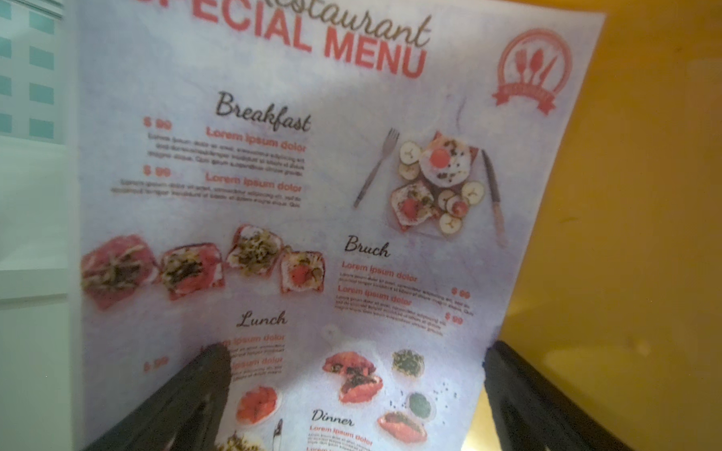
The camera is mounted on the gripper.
In this picture, how far from the camera is pixel x=639, y=287?
=> About 7.9 cm.
depth from camera for pixel x=97, y=259
=> About 7.9 cm.
Estimate the camera's range to pixel x=461, y=334.
=> About 10.0 cm.
Pixel x=438, y=91 — depth?
=> About 8.5 cm.
Give me the range from the camera to pixel x=95, y=314.
=> About 8.2 cm.
Which sits in front relative to the camera, pixel x=541, y=401 or pixel x=467, y=221?
=> Pixel x=541, y=401.
